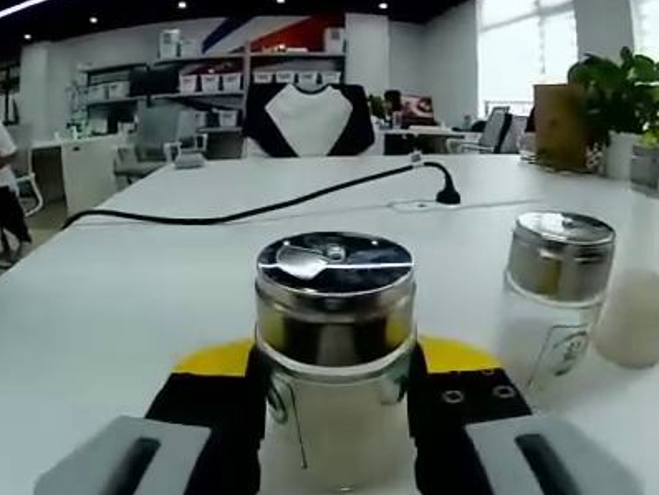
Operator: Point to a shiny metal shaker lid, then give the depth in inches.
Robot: (x=333, y=358), 3.2 inches
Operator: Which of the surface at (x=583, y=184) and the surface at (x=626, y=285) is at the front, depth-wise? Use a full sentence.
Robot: Between the surface at (x=583, y=184) and the surface at (x=626, y=285), the lens is nearest to the surface at (x=626, y=285).
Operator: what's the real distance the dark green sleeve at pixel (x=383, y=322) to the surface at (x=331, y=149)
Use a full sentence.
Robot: I can't answer that: there isn't a dark green sleeve in the photo.
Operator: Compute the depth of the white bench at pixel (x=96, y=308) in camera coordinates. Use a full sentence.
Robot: The estimated depth of the white bench at pixel (x=96, y=308) from the camera is 8.2 inches.
